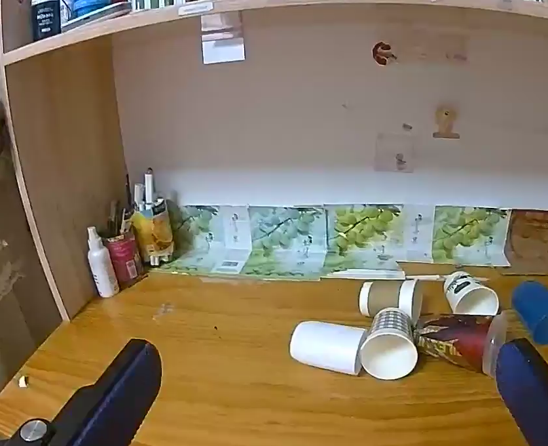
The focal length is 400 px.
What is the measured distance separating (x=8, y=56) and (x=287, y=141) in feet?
1.663

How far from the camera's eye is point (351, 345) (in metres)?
0.467

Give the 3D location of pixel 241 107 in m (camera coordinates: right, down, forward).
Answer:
(-0.063, -0.212, 0.721)

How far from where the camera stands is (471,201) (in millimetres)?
689

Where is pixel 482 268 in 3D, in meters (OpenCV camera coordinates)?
(0.390, 0.086, 0.680)

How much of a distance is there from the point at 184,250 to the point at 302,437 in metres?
0.532

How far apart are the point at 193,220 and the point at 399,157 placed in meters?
0.436

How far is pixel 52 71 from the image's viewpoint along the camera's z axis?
1.872 feet

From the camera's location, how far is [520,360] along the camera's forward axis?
8.6 cm

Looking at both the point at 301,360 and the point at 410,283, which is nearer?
the point at 301,360

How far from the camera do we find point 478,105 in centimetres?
61.8

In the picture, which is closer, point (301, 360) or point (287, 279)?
point (301, 360)

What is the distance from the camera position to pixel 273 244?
81.8 centimetres

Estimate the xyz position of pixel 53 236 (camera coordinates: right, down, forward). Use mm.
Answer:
(-375, 21, 608)

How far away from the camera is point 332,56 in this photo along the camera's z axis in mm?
648

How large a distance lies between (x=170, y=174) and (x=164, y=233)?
0.122m

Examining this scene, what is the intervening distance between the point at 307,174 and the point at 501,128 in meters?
0.370

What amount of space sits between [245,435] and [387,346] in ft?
0.665

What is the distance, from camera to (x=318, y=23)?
629mm

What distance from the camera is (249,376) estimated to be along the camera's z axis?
50.4 centimetres

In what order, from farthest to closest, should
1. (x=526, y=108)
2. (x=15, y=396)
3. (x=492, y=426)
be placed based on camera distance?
(x=526, y=108), (x=15, y=396), (x=492, y=426)

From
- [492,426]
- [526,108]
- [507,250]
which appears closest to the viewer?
[492,426]

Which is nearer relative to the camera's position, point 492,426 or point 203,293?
point 492,426
